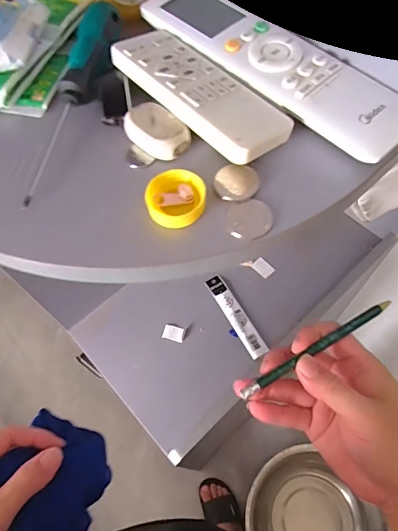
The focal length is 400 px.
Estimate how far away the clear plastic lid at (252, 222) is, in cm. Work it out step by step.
Opposite edges: (227, 219), (273, 219)
Physical size across the line of sight ≈ 2.4 cm
Size in pixels = 273 - 227 = 46 px
Depth = focal length × physical size / size in pixels = 400 × 2.4 / 46 = 20.9 cm
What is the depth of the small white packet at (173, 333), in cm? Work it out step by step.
Opposite edges: (163, 330), (184, 336)
Physical size across the line of sight ≈ 3.8 cm
Size in pixels = √((184 - 163)² + (336 - 330)²) = 22 px
Depth = focal length × physical size / size in pixels = 400 × 3.8 / 22 = 69.1 cm
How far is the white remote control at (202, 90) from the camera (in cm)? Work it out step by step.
Opposite edges: (121, 42), (274, 149)
Physical size across the line of sight ≈ 10.9 cm
Size in pixels = √((274 - 121)² + (149 - 42)²) = 187 px
Depth = focal length × physical size / size in pixels = 400 × 10.9 / 187 = 23.3 cm
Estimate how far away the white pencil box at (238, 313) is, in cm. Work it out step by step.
Opposite edges: (211, 278), (262, 356)
Physical size across the line of sight ≈ 15.8 cm
Size in pixels = √((262 - 211)² + (356 - 278)²) = 93 px
Depth = focal length × physical size / size in pixels = 400 × 15.8 / 93 = 68.0 cm
